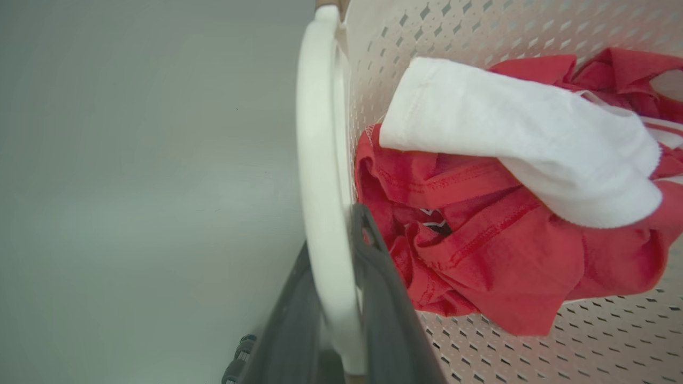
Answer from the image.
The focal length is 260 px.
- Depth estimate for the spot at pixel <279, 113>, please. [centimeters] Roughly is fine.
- About 38cm
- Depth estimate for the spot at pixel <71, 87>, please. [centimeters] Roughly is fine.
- About 33cm
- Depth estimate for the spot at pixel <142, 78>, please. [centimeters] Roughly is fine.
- About 34cm
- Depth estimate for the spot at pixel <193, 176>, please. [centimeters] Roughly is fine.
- About 35cm
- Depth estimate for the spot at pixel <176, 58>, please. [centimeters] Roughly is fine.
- About 35cm
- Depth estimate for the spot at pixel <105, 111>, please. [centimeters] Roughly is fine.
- About 33cm
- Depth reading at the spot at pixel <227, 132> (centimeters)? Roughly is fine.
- About 36cm
